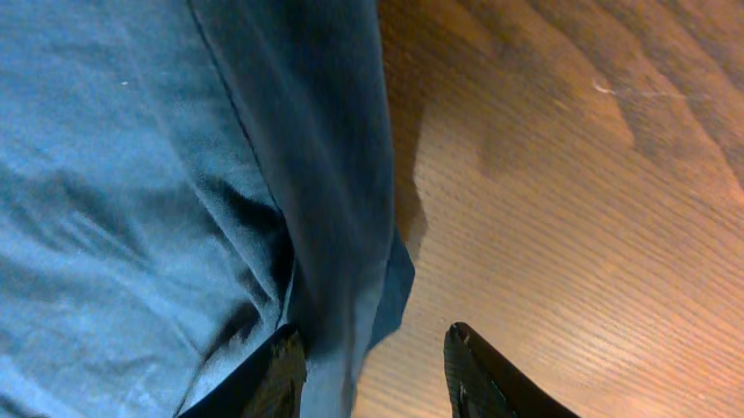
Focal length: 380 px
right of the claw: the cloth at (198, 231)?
no

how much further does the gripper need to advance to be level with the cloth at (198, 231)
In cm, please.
About 4.5 centimetres, forward only.

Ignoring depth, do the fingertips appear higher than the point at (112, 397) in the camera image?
Yes.

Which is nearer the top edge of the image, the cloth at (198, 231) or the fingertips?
The cloth at (198, 231) is closer to the top edge than the fingertips.

